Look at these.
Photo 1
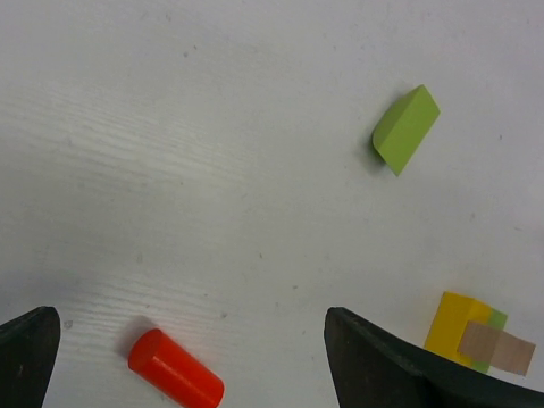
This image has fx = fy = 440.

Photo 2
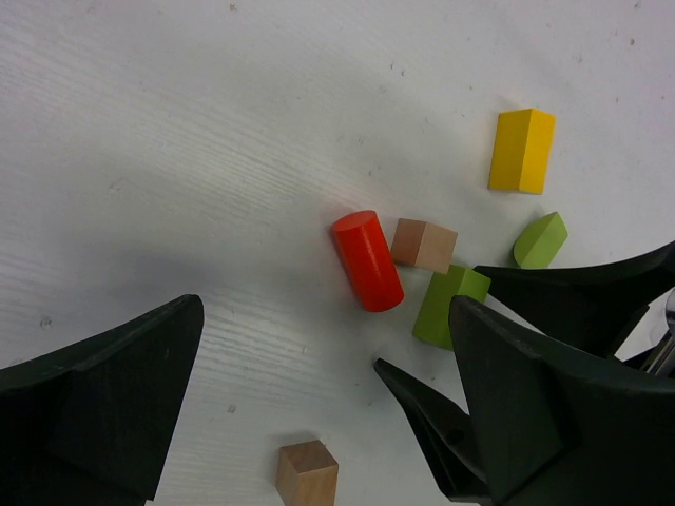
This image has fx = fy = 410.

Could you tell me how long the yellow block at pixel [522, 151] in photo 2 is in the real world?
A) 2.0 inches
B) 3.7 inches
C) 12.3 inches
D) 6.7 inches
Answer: A)
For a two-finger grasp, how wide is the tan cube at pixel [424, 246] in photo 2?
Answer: 1.4 inches
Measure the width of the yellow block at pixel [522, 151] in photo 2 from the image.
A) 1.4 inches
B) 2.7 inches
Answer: A)
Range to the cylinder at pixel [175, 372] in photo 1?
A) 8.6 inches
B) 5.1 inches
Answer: A)
